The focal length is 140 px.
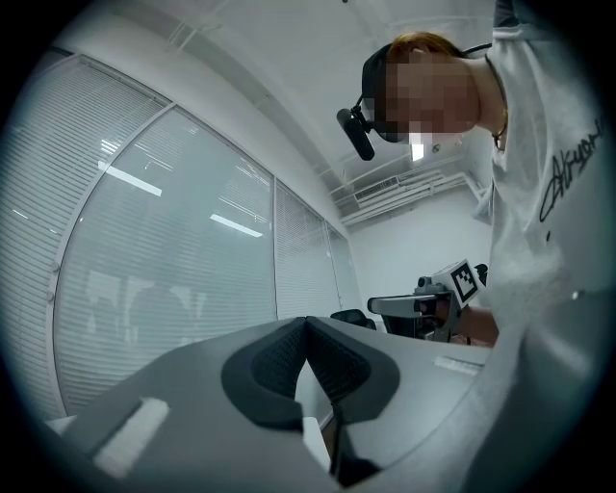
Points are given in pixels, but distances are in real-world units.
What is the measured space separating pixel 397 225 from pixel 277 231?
2.745 m

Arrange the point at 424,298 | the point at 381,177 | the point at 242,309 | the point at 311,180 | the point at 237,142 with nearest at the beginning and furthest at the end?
the point at 424,298
the point at 242,309
the point at 237,142
the point at 311,180
the point at 381,177

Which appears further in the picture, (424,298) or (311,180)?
(311,180)

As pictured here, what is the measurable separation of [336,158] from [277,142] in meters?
1.118

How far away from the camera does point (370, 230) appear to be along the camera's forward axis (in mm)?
3095

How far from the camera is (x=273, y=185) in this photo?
133.0 cm

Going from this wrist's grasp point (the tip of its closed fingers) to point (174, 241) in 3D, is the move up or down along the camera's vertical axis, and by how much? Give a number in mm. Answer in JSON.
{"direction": "up", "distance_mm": 76}

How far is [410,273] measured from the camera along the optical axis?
7.913ft

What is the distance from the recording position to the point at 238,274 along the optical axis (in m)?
0.756

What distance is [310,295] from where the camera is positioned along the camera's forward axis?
4.173 ft

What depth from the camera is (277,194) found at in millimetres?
1345

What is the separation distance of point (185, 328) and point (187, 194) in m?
0.645

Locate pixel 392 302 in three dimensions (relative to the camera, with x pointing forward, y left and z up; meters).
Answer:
(0.208, -0.136, -0.092)

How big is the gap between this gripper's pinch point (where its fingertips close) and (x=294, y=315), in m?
1.004

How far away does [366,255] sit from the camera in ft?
9.667

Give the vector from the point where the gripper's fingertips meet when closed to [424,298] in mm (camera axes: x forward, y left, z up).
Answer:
(75, -175, -30)

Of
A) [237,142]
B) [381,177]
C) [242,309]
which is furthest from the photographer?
[381,177]

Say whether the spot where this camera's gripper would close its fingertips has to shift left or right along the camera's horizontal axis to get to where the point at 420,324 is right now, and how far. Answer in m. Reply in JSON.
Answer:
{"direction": "right", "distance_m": 0.183}

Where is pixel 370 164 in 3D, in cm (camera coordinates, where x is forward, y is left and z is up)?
(249.3, -120.3, 160.5)

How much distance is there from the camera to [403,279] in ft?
8.003

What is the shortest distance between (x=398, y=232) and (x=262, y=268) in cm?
291.4

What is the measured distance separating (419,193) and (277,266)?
3.014 meters

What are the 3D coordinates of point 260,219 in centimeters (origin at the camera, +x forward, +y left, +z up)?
(104.8, 36.0, 20.4)

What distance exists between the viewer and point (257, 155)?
122.6cm

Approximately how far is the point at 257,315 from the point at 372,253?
2.701 metres

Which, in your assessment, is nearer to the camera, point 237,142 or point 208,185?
point 208,185

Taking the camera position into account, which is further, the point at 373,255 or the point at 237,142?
the point at 373,255
